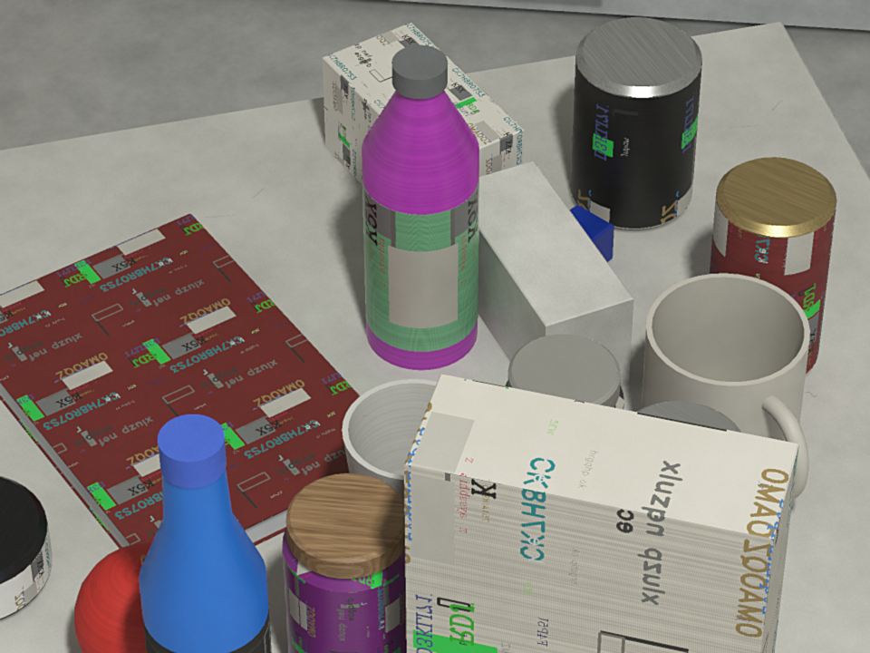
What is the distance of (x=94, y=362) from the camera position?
1661 mm

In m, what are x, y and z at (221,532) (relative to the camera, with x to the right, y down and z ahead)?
(-0.098, 0.095, 1.346)

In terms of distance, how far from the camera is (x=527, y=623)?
4.492 ft

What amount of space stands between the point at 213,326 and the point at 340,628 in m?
0.290

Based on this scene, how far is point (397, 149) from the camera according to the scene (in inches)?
62.29

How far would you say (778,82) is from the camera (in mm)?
1870

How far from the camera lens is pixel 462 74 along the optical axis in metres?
1.761

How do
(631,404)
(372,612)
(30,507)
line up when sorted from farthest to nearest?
(631,404), (30,507), (372,612)

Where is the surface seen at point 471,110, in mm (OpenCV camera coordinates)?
(22, -128, 1737)

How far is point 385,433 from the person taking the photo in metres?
1.539

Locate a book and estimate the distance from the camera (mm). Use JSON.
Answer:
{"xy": [160, 363], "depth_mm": 1660}

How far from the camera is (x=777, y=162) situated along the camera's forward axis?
5.328 feet

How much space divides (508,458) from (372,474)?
0.568 feet

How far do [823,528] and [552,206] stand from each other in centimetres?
24.6

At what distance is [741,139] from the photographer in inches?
72.01

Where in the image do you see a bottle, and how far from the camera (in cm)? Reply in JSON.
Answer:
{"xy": [420, 219], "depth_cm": 160.1}

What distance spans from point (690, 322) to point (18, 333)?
0.384 m

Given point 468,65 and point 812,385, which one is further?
point 468,65

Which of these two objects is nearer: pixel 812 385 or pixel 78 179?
pixel 812 385
